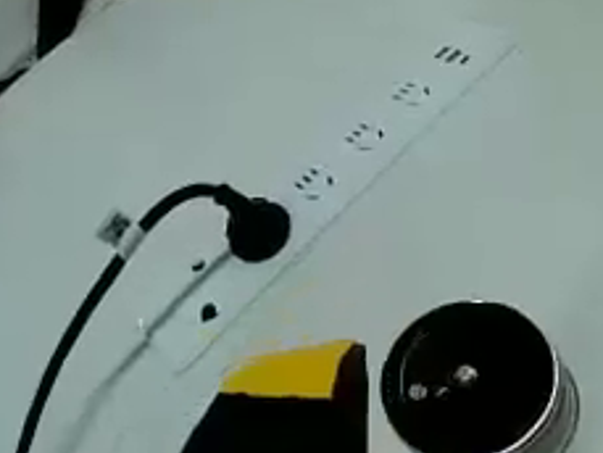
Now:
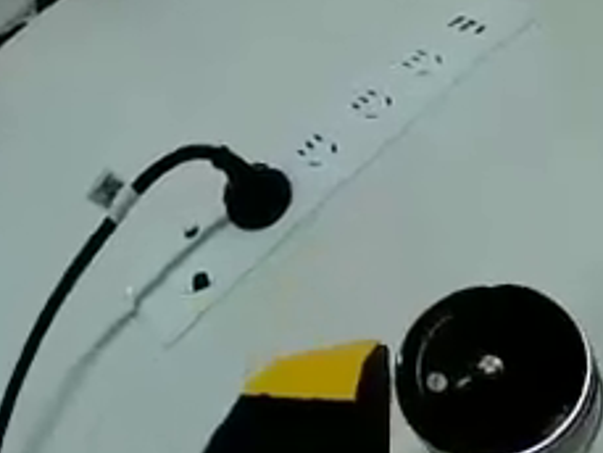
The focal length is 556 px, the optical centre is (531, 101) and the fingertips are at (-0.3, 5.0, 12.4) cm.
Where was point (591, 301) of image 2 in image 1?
[576, 314]
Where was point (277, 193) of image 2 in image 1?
[277, 226]
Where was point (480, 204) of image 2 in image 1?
[469, 226]
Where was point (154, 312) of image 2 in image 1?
[165, 342]
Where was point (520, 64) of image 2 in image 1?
[506, 89]
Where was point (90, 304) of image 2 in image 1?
[105, 336]
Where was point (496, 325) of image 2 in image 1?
[469, 338]
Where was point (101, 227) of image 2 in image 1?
[111, 264]
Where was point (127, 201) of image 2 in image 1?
[135, 239]
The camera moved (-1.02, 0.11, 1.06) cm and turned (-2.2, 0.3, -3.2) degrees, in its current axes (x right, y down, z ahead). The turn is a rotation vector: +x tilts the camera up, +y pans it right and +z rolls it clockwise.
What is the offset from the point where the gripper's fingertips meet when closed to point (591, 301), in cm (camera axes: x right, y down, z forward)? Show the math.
Match in image 1: (576, 314)
Lens distortion: small
Without the rotation = (576, 314) rotated by (2.2, -0.3, 3.2) degrees = (561, 292)
Disparity in x = 561 - 591 = -30 px
Pixels from centre = 561 - 531 = 30 px
Depth = (focal length * move right - pixels from centre * move ahead) / disparity = (556 * (-1.02) - 30 * 1.06) / (-30) = (-567.12 - 31.8) / (-30) = -598.92 / (-30) = 20.0 cm
Right of the camera ≈ 2.3 cm
Down from the camera ≈ 7.6 cm
Offset = (right, down, depth) - fingertips = (2.3, 7.6, 20.0) - (-0.3, 5.0, 12.4) = (2.6, 2.6, 7.6) cm
Would closing now pinch that exact spot? no
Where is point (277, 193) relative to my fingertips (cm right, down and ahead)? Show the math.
Match in image 1: (277, 226)
Lens distortion: too large to triangulate
Depth ≈ 25.1 cm
Right of the camera ≈ -12.5 cm
Down from the camera ≈ 4.5 cm
Offset = (right, down, depth) - fingertips = (-12.5, 4.5, 25.1) - (-0.3, 5.0, 12.4) = (-12.2, -0.5, 12.7) cm
Would closing now pinch that exact spot? no
